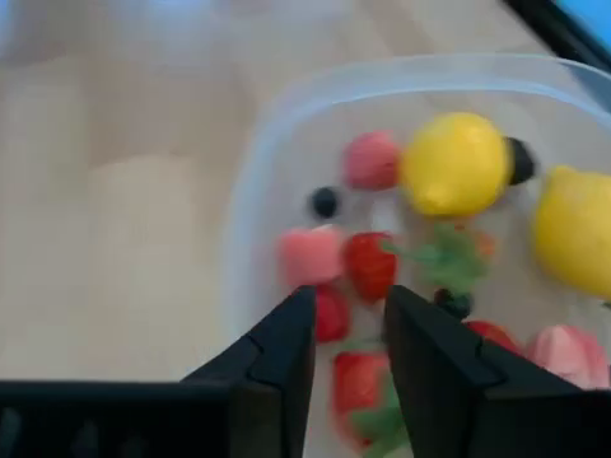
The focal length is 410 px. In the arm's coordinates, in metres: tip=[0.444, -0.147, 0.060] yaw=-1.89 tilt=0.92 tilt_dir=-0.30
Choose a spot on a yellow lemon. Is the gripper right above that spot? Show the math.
Yellow lemon: at (601, 237)
Spot straight below the gripper: (346, 363)
Error right in the image ≈ 0.093 m
Error up in the image ≈ 0.037 m
Image right, in the arm's axes = (cos(yaw), sin(yaw)) = (cos(-1.89), sin(-1.89)) = (-0.314, -0.949)
Image up, in the arm's axes = (-sin(yaw), cos(yaw)) = (0.949, -0.314)
Move = error right × image right + error up × image up = 0.093 × (-0.314, -0.949) + 0.037 × (0.949, -0.314) = (0.006, -0.100) m
Goal = tip + move = (0.444, -0.147) + (0.006, -0.100) = (0.450, -0.247) m
Length of the move = √(0.006² + (-0.100)²) = 0.100 m
Lined up (within 0.02 m)? 0.100 ≥ 0.02, so no
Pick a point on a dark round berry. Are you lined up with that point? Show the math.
Dark round berry: at (525, 167)
Spot straight below the gripper: (346, 363)
Error right in the image ≈ 0.085 m
Error up in the image ≈ 0.086 m
Image right, in the arm's axes = (cos(yaw), sin(yaw)) = (cos(-1.89), sin(-1.89)) = (-0.314, -0.949)
Image up, in the arm's axes = (-sin(yaw), cos(yaw)) = (0.949, -0.314)
Move = error right × image right + error up × image up = 0.085 × (-0.314, -0.949) + 0.086 × (0.949, -0.314) = (0.055, -0.108) m
Goal = tip + move = (0.444, -0.147) + (0.055, -0.108) = (0.499, -0.255) m
Length of the move = √(0.055² + (-0.108)²) = 0.121 m
Lined up (within 0.02 m)? 0.121 ≥ 0.02, so no
